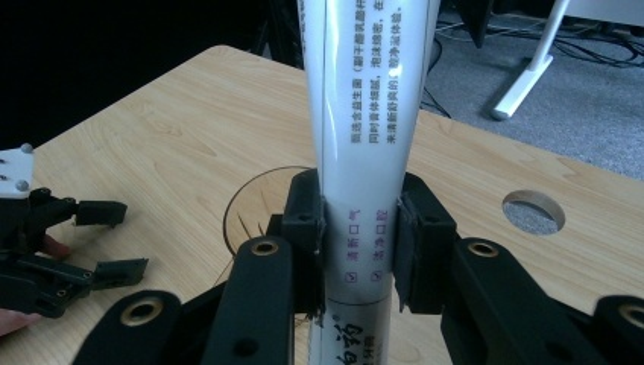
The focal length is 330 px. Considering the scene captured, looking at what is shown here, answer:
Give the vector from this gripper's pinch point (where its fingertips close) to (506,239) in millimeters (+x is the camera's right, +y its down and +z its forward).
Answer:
(148, 42, 166)

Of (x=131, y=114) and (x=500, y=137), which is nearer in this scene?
(x=500, y=137)

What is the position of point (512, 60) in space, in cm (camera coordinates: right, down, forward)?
(90.1, -57.5, 154.6)

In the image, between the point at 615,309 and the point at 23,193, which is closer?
the point at 615,309

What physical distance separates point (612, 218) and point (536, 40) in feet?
5.735

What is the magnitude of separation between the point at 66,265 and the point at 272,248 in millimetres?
256

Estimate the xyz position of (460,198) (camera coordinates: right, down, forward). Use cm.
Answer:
(13.2, 1.6, 31.2)

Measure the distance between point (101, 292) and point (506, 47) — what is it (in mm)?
1889

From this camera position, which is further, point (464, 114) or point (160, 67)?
point (464, 114)

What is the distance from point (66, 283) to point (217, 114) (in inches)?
10.66

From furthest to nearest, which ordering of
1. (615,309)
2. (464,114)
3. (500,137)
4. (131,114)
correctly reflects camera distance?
(464,114)
(131,114)
(500,137)
(615,309)

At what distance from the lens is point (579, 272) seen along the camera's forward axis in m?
0.253

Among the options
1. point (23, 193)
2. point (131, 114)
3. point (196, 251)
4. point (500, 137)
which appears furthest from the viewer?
point (131, 114)

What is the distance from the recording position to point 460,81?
1485 millimetres

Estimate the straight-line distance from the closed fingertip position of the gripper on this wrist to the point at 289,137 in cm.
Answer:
29.9

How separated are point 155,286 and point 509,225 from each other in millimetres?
314

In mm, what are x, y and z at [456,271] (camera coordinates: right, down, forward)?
(29, 19, 71)

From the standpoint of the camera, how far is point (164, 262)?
30.5 centimetres

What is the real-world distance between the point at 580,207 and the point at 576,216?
0.041 ft

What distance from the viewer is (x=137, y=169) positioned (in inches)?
15.51

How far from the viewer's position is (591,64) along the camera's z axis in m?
1.454

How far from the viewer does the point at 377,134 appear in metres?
0.079

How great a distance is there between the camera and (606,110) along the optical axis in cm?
125.1

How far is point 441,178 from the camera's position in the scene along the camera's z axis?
1.086 feet

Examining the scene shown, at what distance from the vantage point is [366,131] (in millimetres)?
79

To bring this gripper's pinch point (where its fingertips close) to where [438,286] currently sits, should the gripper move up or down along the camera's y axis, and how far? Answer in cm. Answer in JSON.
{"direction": "down", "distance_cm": 1.9}

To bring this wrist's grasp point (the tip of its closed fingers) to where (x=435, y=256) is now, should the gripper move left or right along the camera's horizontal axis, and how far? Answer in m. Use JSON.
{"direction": "right", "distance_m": 0.018}
